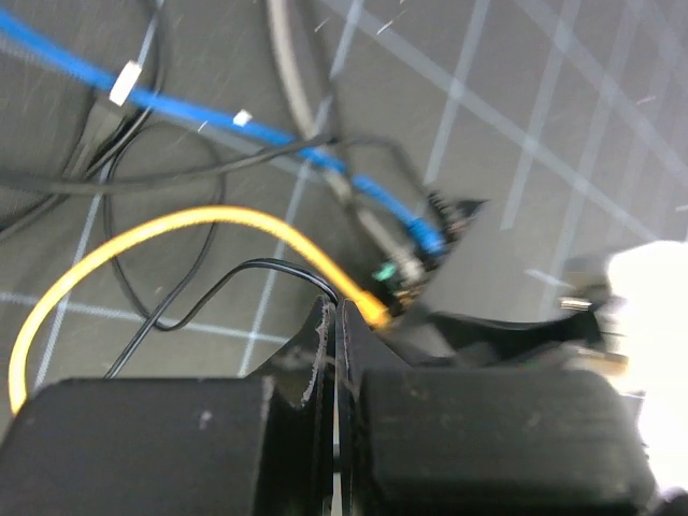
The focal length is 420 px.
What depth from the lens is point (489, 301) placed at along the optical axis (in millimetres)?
350

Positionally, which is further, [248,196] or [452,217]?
[452,217]

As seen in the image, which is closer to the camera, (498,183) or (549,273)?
(498,183)

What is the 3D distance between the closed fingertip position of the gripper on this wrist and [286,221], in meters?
0.129

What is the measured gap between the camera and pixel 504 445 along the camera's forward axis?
31 millimetres

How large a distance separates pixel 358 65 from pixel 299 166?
8.0 centimetres

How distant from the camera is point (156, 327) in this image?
23.4 centimetres

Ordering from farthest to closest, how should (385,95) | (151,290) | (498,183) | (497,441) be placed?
1. (498,183)
2. (385,95)
3. (151,290)
4. (497,441)

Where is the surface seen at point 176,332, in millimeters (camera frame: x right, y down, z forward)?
(-96, 41, 241)

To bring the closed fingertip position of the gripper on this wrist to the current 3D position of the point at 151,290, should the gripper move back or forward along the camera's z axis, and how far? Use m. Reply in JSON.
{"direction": "forward", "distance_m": 0.080}

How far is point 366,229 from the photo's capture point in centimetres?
29.9

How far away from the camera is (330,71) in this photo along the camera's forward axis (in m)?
0.267

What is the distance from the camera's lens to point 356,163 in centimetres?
28.8

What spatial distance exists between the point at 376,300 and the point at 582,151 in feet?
0.957

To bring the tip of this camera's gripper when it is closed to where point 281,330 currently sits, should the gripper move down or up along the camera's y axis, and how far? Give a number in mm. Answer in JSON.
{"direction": "down", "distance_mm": 28}

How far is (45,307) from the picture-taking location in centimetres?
20.0

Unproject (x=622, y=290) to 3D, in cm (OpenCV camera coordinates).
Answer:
(9.4, 1.0, 14.1)

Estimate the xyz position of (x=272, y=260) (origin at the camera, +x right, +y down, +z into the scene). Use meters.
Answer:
(-0.045, 0.000, 0.261)

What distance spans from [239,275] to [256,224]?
3.4cm

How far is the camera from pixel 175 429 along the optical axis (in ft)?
0.103

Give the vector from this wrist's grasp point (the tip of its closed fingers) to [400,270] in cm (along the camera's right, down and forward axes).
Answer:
(4.3, -1.1, 15.7)

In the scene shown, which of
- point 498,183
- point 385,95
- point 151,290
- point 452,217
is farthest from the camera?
point 498,183

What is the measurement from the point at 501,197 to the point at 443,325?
14.2 cm

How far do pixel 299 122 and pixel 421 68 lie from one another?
112mm

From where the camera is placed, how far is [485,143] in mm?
354

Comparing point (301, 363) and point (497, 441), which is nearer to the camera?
point (497, 441)

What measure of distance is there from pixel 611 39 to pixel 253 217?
433 millimetres
